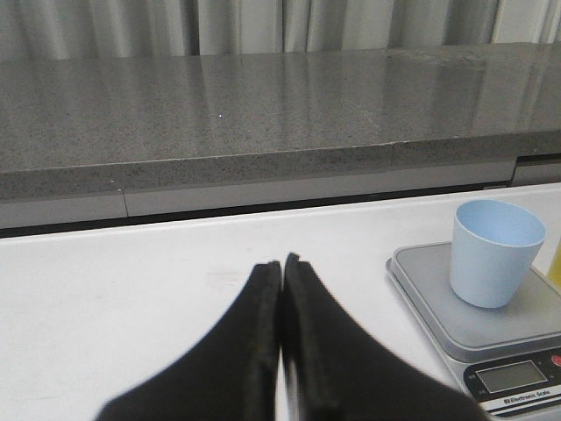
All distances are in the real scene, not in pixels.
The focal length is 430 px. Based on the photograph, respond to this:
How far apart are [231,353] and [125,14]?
114.1cm

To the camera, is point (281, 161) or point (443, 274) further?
point (281, 161)

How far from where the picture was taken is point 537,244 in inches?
14.08

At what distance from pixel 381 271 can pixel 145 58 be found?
0.85 m

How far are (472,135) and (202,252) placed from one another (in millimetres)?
419

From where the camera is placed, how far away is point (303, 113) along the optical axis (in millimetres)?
718

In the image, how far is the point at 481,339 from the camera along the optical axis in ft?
1.23

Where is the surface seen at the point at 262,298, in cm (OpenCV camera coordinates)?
(-0.4, 2.5, 9.8)

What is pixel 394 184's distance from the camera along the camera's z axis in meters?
0.66

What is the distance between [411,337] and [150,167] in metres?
0.37

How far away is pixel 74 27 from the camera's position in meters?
1.04

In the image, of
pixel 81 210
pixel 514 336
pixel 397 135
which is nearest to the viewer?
pixel 514 336

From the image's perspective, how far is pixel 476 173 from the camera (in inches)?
26.63

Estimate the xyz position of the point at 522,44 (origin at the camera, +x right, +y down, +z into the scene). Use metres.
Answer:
(0.686, -0.416, 1.231)

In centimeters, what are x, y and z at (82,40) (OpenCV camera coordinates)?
(-49.0, -37.1, 107.1)

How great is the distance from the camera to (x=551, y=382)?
0.35 m

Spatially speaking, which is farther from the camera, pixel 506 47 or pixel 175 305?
pixel 506 47

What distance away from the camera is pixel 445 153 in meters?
0.63

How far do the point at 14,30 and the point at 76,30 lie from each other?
0.14 meters

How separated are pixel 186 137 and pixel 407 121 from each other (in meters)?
0.34

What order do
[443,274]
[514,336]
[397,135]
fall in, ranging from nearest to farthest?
[514,336] → [443,274] → [397,135]

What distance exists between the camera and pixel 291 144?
1.987ft

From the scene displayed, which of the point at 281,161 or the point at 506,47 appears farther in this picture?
the point at 506,47
